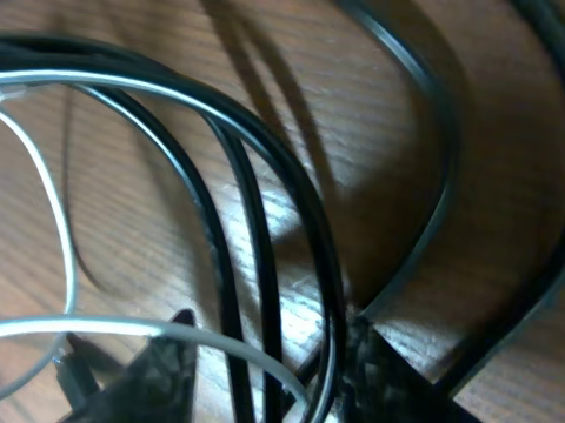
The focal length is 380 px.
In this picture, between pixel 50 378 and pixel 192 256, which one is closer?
pixel 192 256

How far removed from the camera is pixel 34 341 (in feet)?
0.53

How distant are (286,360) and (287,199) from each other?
0.05 m

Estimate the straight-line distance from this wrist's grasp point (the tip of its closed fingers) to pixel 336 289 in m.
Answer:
0.03

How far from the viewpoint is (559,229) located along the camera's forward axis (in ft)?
0.28

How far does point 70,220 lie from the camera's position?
0.447ft

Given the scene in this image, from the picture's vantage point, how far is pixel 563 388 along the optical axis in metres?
0.09

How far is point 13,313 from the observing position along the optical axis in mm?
163

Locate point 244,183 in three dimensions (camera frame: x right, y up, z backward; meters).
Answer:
(-0.010, 0.007, -0.100)

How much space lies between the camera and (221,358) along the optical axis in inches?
4.95

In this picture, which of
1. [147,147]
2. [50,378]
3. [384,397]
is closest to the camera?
[384,397]

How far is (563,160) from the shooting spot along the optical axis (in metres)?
0.08

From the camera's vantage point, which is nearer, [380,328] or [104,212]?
[380,328]

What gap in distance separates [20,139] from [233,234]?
0.308ft

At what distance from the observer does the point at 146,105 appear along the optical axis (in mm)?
113

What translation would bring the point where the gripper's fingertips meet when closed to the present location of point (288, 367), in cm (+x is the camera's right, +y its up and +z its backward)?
(0.9, -1.3, -2.1)

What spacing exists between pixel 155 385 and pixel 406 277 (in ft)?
0.21

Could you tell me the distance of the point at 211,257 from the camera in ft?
0.39

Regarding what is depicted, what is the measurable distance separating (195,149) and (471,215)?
74 mm

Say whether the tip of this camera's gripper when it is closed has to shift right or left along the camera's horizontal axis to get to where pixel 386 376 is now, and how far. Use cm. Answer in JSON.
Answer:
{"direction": "right", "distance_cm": 2.6}

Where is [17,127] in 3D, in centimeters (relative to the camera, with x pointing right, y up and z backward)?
(-9.9, 3.2, -13.5)

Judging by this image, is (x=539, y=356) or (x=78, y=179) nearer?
(x=539, y=356)

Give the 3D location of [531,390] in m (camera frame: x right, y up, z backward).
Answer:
(0.058, -0.042, -0.094)

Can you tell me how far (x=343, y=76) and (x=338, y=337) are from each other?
65 mm

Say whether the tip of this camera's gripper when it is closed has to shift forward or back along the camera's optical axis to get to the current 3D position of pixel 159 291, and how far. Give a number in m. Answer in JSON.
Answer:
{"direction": "forward", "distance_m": 0.034}

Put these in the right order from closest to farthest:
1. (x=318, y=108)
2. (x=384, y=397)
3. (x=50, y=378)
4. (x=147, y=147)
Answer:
(x=384, y=397), (x=318, y=108), (x=147, y=147), (x=50, y=378)

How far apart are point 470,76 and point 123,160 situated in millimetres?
100
